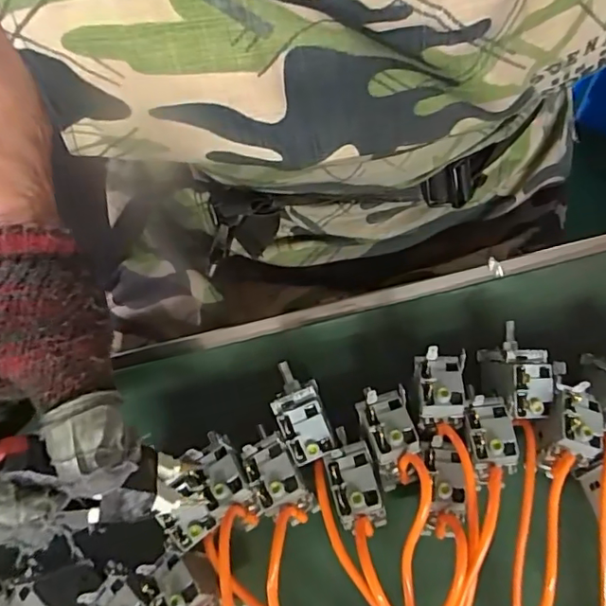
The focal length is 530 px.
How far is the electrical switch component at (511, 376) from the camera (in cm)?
31.0
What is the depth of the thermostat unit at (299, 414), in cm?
29.5
